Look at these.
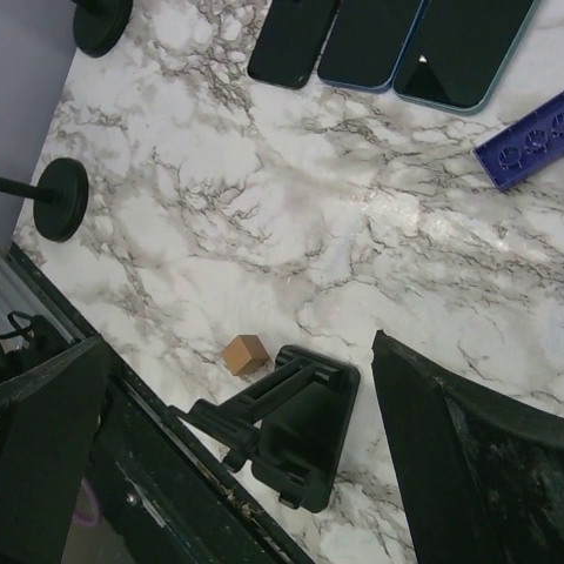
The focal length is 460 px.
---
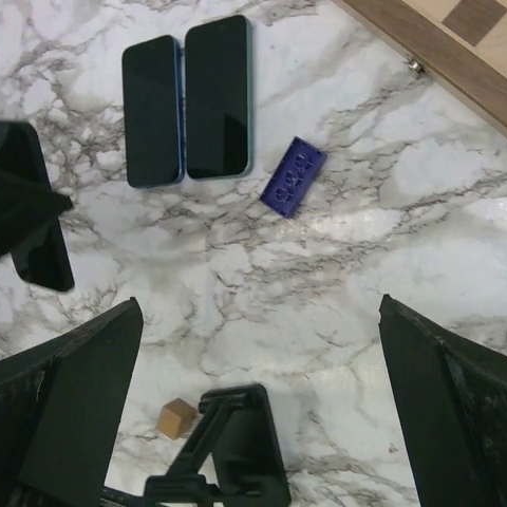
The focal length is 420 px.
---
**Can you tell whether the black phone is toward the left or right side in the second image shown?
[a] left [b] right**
a

